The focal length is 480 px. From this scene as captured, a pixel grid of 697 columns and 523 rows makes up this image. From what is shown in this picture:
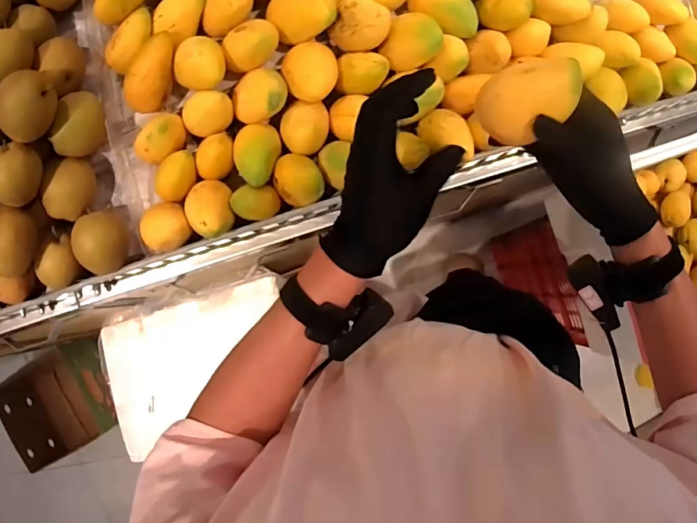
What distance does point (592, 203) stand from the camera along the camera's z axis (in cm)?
37.4

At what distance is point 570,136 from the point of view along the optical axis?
360 millimetres

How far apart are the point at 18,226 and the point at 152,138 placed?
0.227 metres

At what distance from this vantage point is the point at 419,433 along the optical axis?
0.312m

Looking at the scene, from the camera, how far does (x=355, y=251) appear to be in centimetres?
39.5

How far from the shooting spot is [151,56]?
20.05 inches

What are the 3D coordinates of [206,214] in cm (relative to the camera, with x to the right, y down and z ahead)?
(-16.5, -5.1, 54.4)

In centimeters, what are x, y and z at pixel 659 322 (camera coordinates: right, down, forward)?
(27.1, 6.1, 36.2)

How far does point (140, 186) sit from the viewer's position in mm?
649

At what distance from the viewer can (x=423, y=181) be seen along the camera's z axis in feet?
1.168

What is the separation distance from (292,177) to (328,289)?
0.644 ft

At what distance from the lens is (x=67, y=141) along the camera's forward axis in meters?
0.529

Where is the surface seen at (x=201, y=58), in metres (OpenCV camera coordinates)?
(-0.178, -0.228, 0.510)

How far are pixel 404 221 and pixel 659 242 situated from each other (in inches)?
8.81

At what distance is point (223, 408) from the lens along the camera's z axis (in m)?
0.401
